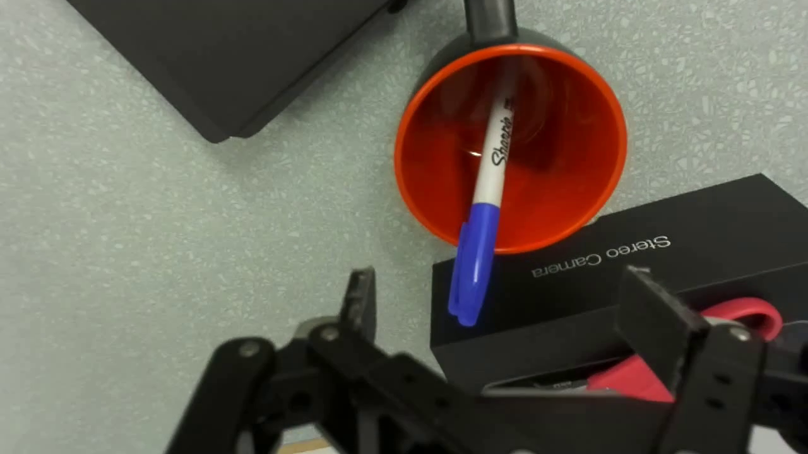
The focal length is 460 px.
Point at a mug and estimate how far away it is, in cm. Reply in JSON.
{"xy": [568, 136], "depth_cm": 21.4}
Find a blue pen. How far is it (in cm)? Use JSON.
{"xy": [478, 231], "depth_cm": 18.9}
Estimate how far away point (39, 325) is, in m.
0.39
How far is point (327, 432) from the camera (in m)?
0.11
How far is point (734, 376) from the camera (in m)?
0.09
